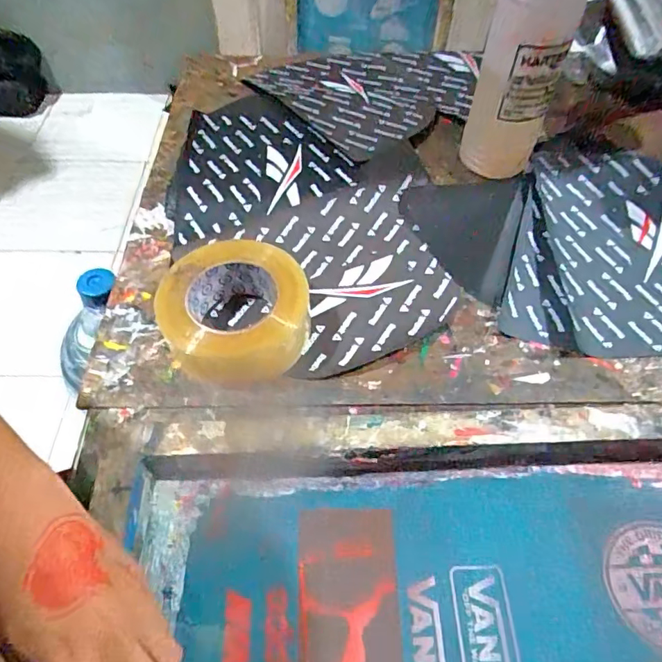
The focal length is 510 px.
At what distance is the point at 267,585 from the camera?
0.360 m

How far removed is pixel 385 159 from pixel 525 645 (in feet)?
1.617

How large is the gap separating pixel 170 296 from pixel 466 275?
29.2 centimetres

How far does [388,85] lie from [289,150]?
218 mm

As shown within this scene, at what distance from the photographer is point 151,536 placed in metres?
0.373

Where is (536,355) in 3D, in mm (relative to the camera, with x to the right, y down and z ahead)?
(190, 23, 467)

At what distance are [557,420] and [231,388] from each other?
0.273 m

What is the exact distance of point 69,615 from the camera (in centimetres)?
26.4

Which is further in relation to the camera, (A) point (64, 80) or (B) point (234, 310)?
(A) point (64, 80)

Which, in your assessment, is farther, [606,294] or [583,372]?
[606,294]

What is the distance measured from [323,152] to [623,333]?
38.2cm

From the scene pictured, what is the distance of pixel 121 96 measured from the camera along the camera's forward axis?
1809 millimetres

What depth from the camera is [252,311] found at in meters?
0.504

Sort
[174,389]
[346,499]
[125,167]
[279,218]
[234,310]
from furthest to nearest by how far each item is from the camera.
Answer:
[125,167] → [279,218] → [234,310] → [174,389] → [346,499]

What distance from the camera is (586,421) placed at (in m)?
0.388

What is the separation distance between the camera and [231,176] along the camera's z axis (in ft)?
1.918

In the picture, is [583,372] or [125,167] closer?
[583,372]

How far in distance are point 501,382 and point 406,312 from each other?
0.109m

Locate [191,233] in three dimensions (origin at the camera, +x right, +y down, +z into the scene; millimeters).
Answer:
(-154, -107, 557)

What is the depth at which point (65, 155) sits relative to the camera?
170.4 cm

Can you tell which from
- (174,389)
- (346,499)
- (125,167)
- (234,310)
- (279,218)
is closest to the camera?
(346,499)

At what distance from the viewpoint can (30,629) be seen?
0.258 metres

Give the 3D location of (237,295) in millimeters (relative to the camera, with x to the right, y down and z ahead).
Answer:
(-92, -35, 499)
